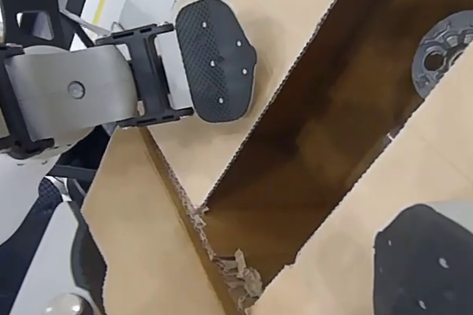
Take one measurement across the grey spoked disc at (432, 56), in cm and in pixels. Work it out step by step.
Real size ≈ 5.4 cm
Edge pixels: (412, 82), (470, 10)
Size in the image = √((470 − 412)² + (82 − 10)²) = 92 px
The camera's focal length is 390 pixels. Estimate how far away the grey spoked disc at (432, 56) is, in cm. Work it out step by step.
Depth = focal length × real size ÷ size in the image = 390 × 5.4 ÷ 92 = 22.9 cm
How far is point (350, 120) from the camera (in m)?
0.328
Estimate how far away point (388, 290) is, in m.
0.095
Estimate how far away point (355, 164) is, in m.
0.322
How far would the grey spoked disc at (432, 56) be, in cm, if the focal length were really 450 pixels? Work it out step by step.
Depth = focal length × real size ÷ size in the image = 450 × 5.4 ÷ 92 = 26.4 cm
